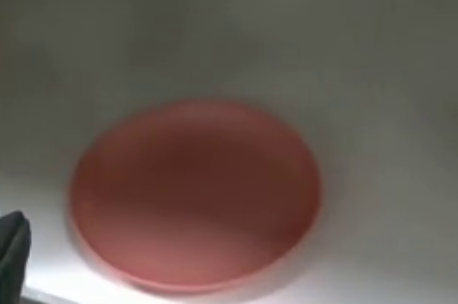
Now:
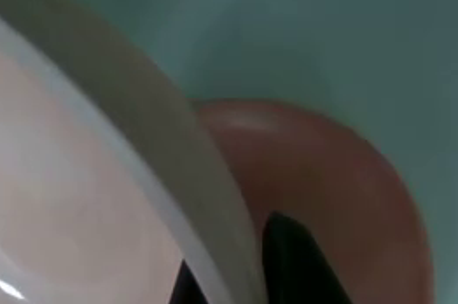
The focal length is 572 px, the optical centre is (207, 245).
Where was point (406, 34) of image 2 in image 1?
[345, 93]
